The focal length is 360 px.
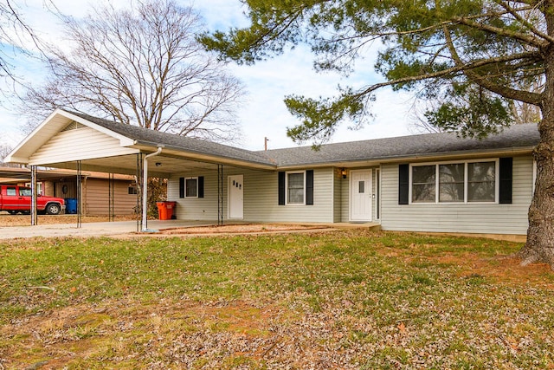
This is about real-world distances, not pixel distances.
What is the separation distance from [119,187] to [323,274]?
2008cm

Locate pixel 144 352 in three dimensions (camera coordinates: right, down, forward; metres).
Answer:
(-1.03, 1.29, 2.79)

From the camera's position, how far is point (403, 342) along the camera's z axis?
2.90 metres

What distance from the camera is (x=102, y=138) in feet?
33.5

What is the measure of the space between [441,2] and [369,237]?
5647mm

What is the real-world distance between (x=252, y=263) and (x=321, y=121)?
117 inches

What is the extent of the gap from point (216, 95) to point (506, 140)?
16290mm

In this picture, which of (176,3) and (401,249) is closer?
(401,249)

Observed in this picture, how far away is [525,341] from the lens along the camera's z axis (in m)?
2.88

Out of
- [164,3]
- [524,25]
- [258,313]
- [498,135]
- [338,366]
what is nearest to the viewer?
[338,366]

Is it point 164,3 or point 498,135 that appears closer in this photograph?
point 498,135

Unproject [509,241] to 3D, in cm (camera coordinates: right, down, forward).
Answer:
(600, 145, 934)

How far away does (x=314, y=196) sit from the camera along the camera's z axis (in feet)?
42.5

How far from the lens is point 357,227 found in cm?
1088

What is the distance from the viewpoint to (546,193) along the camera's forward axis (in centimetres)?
562

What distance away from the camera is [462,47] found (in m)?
6.89

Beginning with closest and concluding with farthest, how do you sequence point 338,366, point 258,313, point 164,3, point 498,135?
point 338,366, point 258,313, point 498,135, point 164,3

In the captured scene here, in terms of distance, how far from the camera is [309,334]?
3.11 meters

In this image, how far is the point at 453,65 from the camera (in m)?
7.21

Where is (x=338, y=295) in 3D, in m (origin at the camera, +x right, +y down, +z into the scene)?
(0.71, 1.27, 4.16)

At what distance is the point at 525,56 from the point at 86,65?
63.1ft

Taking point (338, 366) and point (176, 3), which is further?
point (176, 3)

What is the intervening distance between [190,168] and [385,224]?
805 cm
